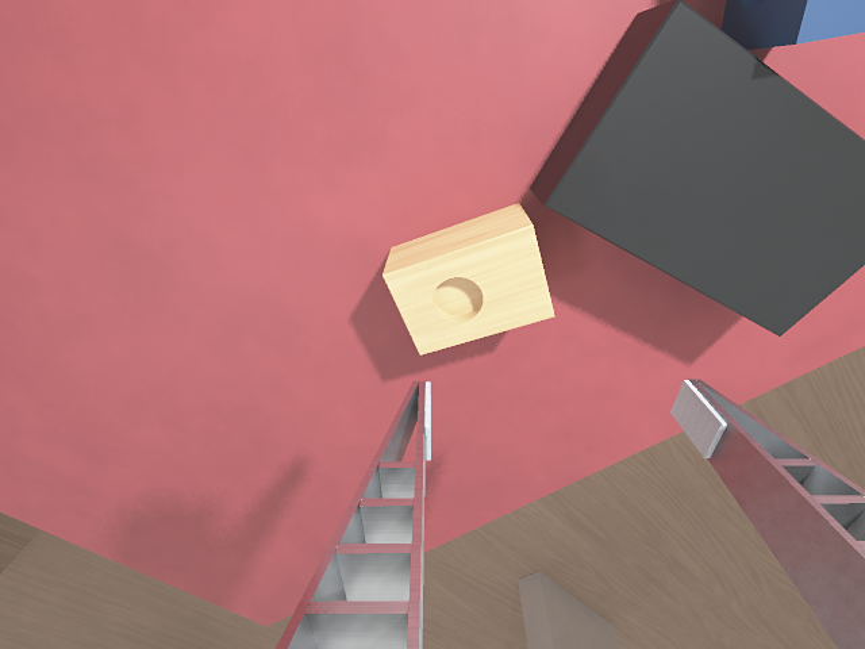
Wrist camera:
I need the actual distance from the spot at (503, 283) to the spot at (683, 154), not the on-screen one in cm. 7.8
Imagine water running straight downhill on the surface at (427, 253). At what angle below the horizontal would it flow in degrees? 89
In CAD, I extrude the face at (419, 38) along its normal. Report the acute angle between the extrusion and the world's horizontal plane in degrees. 90
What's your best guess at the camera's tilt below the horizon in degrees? 59
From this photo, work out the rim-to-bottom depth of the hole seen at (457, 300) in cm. 0.6
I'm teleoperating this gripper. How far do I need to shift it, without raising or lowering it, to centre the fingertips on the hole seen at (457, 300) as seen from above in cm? 2.5
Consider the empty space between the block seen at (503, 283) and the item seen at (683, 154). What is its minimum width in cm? 0.8
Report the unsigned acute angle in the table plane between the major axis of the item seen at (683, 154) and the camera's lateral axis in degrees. 27
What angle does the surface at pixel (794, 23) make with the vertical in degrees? 1
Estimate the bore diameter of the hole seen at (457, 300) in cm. 2.2
